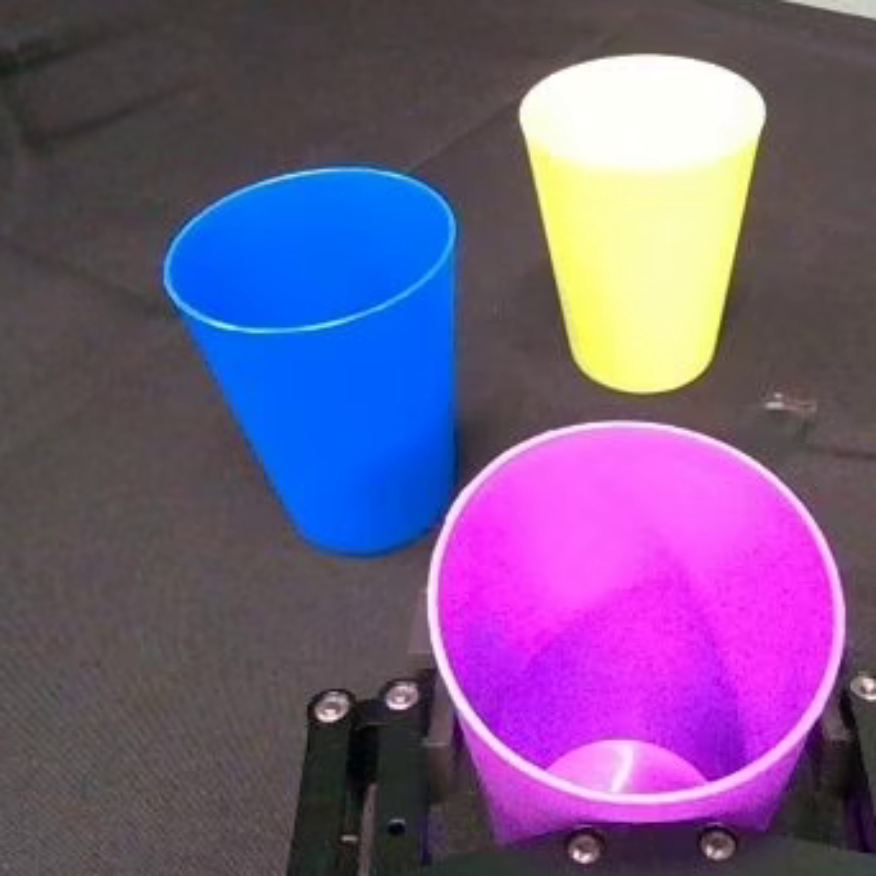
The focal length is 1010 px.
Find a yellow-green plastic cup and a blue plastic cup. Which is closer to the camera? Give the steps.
Yellow-green plastic cup: at (644, 139), depth ≈ 29.4 cm
Blue plastic cup: at (308, 280), depth ≈ 25.9 cm
Comparison: 25.9 < 29.4
Closer: blue plastic cup
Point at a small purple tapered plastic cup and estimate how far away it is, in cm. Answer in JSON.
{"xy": [639, 613], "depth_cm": 18.4}
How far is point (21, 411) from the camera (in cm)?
30.4
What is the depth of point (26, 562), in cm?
25.8
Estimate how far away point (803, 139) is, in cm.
41.1
